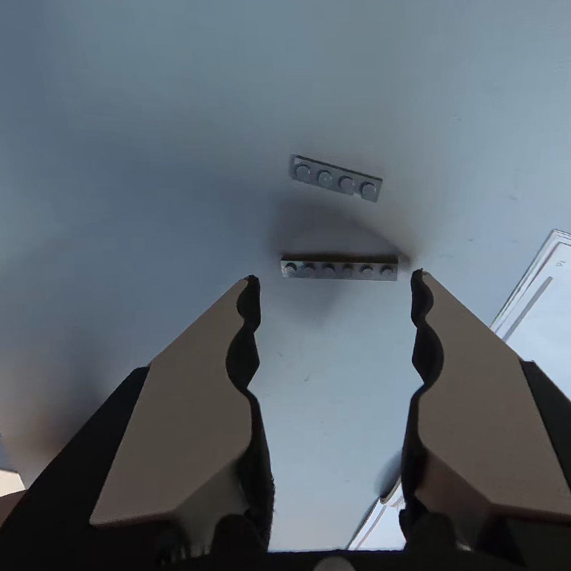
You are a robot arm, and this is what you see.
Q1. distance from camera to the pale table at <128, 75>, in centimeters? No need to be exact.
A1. 14 cm

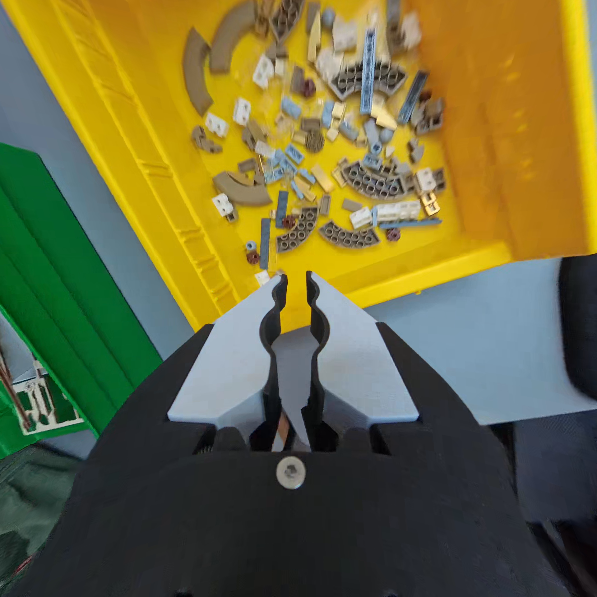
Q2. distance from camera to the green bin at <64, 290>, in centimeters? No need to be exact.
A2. 22 cm

